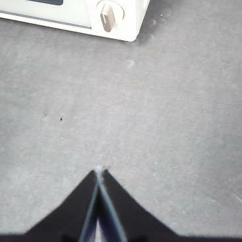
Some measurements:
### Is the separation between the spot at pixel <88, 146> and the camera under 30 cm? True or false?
false

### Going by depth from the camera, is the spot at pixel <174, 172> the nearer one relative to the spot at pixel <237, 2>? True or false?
true

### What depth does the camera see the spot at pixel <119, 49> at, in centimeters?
44.3 cm or so.

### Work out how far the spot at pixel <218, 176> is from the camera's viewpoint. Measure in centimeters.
That's 35.9 cm.

